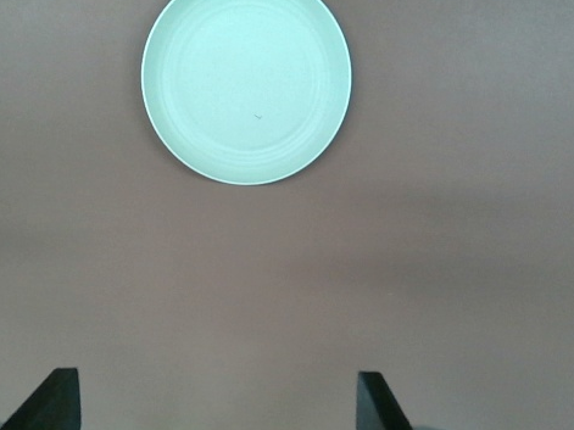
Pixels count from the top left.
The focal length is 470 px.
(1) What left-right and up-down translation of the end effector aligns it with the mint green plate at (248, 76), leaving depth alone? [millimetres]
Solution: Right by 8 mm; up by 166 mm
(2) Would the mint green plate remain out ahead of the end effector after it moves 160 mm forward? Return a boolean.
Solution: True
